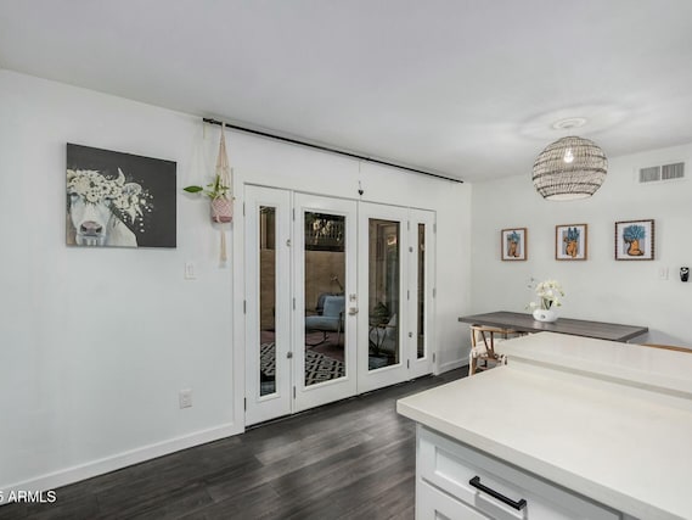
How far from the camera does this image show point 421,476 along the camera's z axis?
1236 mm

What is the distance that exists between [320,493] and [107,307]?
1744 millimetres

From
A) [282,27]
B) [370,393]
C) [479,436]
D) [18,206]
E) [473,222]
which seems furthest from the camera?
[473,222]

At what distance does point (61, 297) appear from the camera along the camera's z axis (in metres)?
2.31

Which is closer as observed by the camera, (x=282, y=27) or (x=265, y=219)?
(x=282, y=27)

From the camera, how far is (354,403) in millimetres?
3550

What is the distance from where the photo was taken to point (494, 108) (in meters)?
2.54

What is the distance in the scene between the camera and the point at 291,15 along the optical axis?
5.34 ft

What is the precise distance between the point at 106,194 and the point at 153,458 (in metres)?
1.77

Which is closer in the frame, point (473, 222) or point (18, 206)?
point (18, 206)

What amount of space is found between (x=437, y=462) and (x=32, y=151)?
2.65 meters

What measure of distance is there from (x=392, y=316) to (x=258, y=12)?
3.07 meters

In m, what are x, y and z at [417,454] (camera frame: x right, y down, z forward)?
(0.25, 0.67, 1.28)

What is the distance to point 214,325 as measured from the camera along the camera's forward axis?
2861 mm

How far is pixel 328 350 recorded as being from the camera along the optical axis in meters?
3.59

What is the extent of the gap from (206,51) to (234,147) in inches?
40.9

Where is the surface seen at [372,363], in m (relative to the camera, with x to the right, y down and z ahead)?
(0.28, 1.07, 3.89)

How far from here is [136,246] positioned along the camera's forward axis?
2516 mm

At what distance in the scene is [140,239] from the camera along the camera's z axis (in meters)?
2.53

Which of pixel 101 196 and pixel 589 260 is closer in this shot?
pixel 101 196

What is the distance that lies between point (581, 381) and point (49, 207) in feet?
9.52

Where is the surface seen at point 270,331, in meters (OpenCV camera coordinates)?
(-0.62, 0.60, 3.16)

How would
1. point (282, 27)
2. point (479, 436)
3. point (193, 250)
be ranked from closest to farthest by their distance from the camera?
1. point (479, 436)
2. point (282, 27)
3. point (193, 250)
